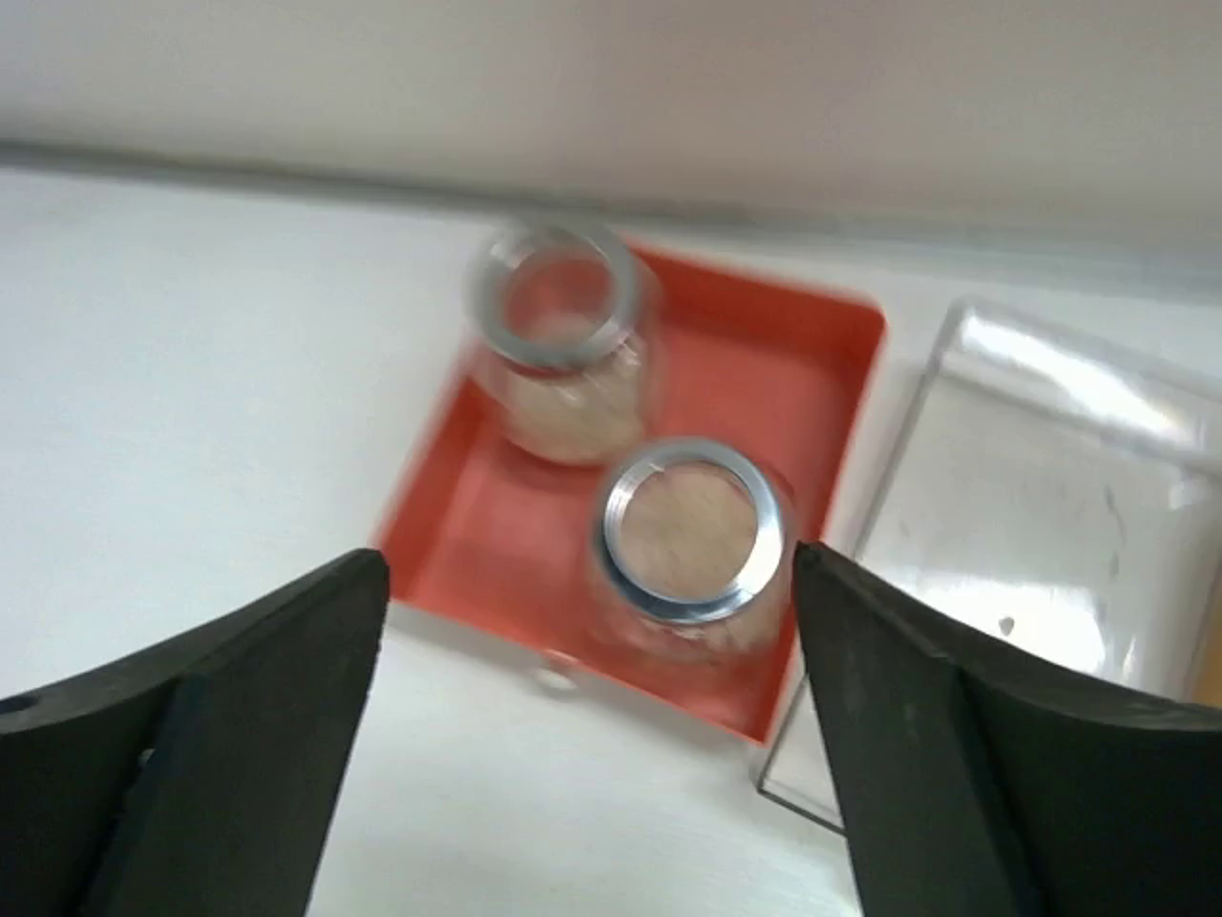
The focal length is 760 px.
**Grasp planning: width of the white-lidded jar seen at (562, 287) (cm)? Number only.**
6.8

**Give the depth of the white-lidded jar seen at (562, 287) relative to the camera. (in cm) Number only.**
31.0

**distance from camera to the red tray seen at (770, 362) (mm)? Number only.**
397

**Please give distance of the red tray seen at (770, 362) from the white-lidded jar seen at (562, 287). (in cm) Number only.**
13.7

